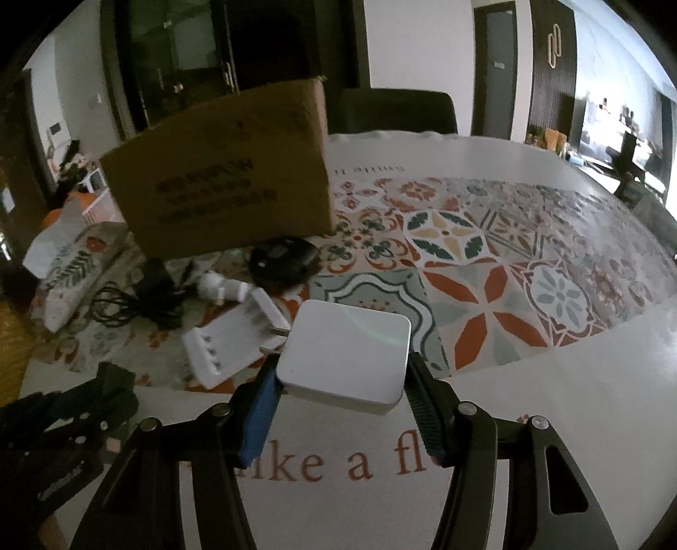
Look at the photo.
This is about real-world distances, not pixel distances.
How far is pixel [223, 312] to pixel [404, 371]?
The estimated distance from pixel [404, 371] to pixel [223, 312] is 16.1 cm.
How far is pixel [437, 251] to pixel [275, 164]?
The estimated distance from pixel [275, 164] to pixel [437, 251] is 16.3 cm.
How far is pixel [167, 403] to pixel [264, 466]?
The estimated distance from pixel [264, 466] to pixel [167, 403] is 8.9 cm.
